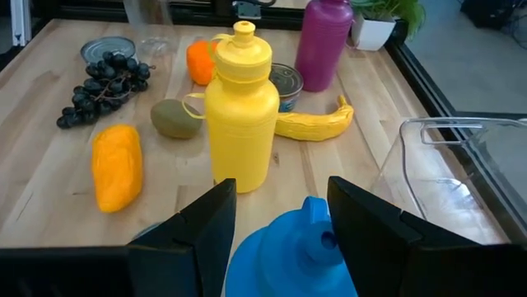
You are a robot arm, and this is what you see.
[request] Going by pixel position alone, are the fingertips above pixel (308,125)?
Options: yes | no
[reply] no
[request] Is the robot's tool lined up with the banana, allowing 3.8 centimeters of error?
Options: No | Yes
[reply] No
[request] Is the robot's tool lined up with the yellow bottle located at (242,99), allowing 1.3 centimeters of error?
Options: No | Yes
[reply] No
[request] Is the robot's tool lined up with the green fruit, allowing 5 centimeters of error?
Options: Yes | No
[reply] No
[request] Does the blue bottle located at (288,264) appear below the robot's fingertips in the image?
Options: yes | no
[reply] yes
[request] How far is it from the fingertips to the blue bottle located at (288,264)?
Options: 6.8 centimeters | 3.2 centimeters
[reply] 3.2 centimeters
